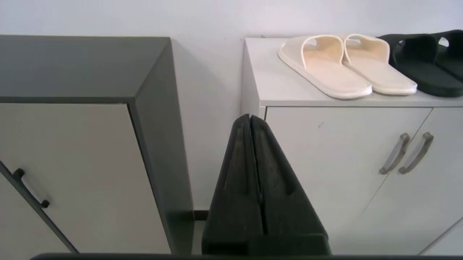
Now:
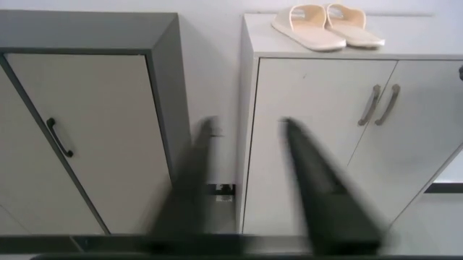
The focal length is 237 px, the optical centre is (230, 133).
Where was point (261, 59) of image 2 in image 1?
[269, 108]
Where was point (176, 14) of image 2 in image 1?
[168, 38]
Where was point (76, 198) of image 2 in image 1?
[57, 245]
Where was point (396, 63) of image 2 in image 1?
[431, 110]
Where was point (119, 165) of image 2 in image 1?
[104, 213]
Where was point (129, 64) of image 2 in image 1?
[108, 113]
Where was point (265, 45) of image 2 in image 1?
[272, 90]
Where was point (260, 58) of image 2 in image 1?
[268, 106]
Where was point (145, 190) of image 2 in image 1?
[136, 235]
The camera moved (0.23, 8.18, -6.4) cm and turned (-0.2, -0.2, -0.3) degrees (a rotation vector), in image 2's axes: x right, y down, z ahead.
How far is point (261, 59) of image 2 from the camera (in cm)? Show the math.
Same point in image 1: (269, 108)
Lens distortion: small
Without the rotation = (269, 108) rotated by (0.2, 0.2, 0.3) degrees = (270, 107)
Shift in y = 107 - 59 = 48 px
Pixels from centre = 107 - 133 = -26 px
Depth = (focal length · move down - pixels from centre · move ahead) / shift = (237 · 8.18 - (-26) · (-6.4)) / 48 = (1938.66 - 166.4) / 48 = 1772.26 / 48 = 36.9 cm
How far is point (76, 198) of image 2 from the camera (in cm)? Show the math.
Same point in image 1: (57, 245)
Lens distortion: small
Without the rotation = (57, 245) rotated by (0.2, 0.2, 0.3) degrees = (58, 243)
Shift in y = 243 - 198 = 45 px
Pixels from centre = 243 - 133 = 110 px
Depth = (focal length · move down - pixels from centre · move ahead) / shift = (237 · 8.18 - 110 · (-6.4)) / 45 = (1938.66 - (-704)) / 45 = 2642.66 / 45 = 58.7 cm
